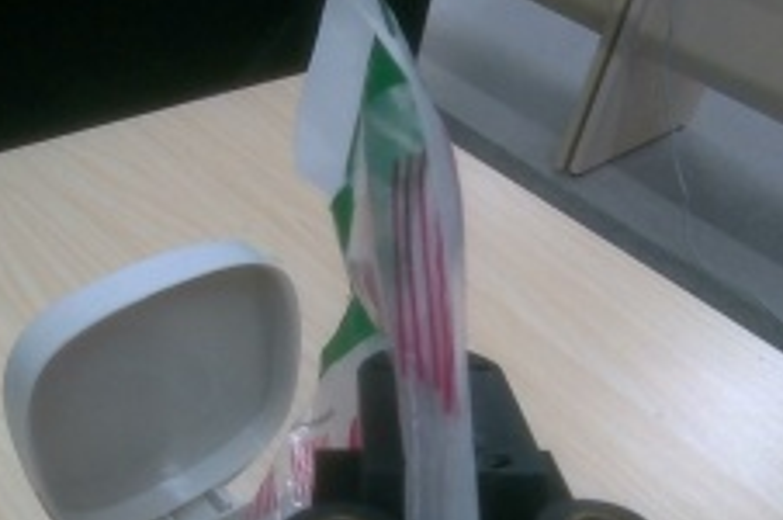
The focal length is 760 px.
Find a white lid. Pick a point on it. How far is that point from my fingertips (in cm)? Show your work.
Where the fingertips would meet: pixel (411, 397), depth ≈ 11.2 cm
White lid: pixel (150, 365), depth ≈ 17.2 cm
Forward = object depth − fingertip depth = 17.2 − 11.2 = 6.0 cm
Right of the fingertips ≈ -5.5 cm
Down from the fingertips ≈ -0.4 cm
Straight-line distance = √(forward² + right² + down²) = √(6.0² + (-5.5)² + (-0.4)²) = 8.1 cm
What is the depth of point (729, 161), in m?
2.023
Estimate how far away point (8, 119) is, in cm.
78.0
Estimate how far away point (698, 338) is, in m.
0.459
